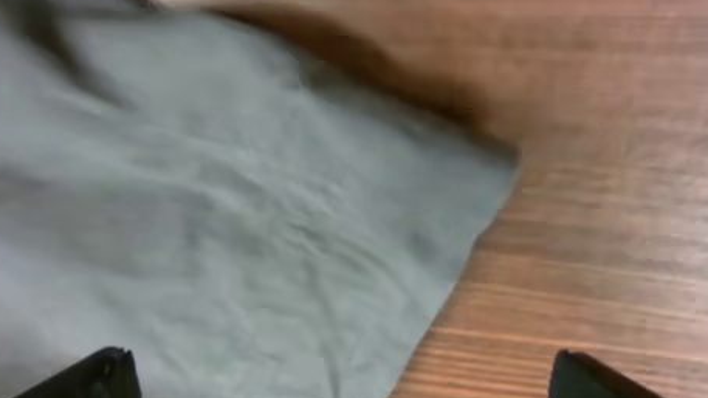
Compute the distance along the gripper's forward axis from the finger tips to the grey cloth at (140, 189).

~88 mm

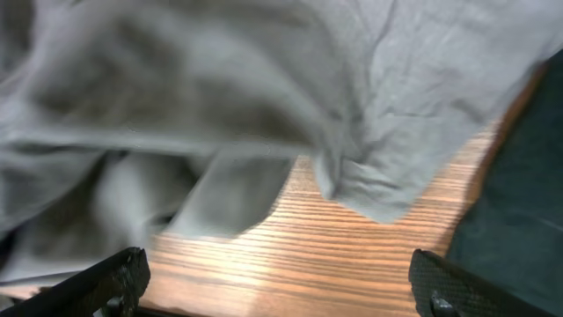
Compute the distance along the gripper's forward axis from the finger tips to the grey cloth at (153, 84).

~152 mm

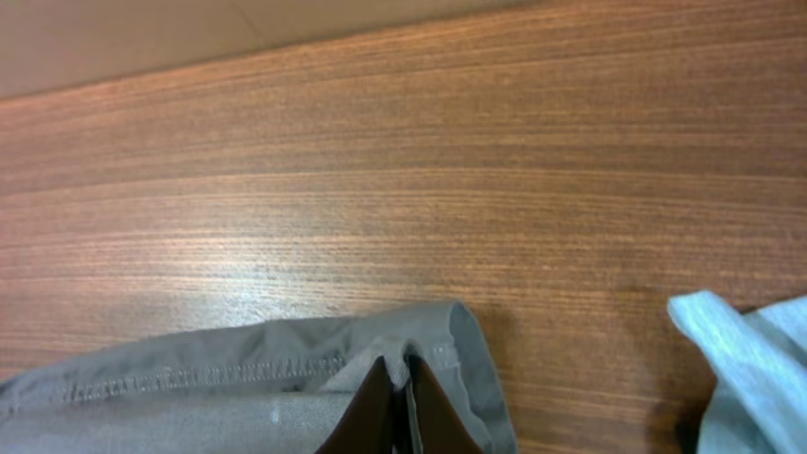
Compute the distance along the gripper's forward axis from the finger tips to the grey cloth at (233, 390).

~95 mm

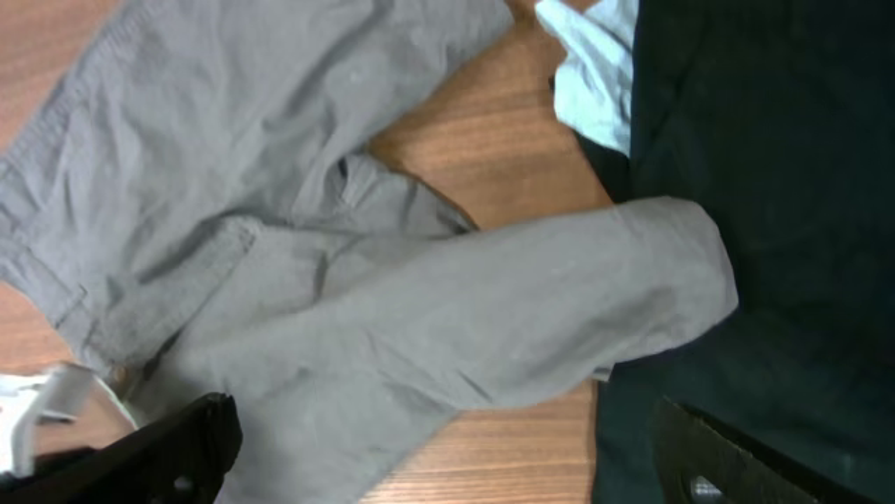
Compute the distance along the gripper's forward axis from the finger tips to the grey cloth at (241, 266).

~276 mm

